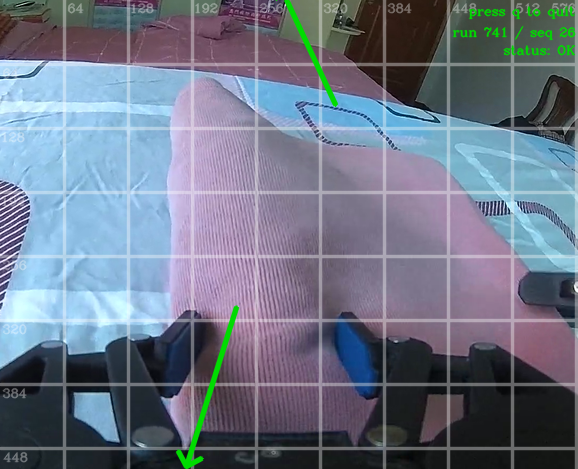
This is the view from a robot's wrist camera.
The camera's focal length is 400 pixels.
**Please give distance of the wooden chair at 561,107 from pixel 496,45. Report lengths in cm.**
85.8

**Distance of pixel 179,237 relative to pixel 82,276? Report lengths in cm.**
6.5

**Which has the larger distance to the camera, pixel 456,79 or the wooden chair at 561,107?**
pixel 456,79

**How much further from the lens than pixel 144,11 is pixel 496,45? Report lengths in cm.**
59.4

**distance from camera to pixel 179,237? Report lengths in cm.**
17.0

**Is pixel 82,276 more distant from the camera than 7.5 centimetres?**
Yep.

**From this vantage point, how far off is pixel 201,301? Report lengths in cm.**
14.7

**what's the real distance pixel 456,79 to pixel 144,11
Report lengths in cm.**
246.7

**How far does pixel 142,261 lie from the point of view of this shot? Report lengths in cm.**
20.8

